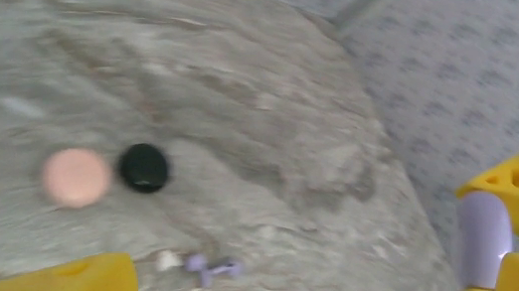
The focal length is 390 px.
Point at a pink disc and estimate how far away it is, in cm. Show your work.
Location: (77, 175)
Opposite edges: (77, 148), (77, 208)
Apparent size = 208 - 148 = 60 px
Actual size ≈ 4.8 cm
Depth = focal length × actual size / apparent size = 390 × 4.8 / 60 = 31.2 cm
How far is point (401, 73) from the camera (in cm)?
90.3
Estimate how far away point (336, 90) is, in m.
0.774
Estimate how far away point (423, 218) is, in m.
0.790
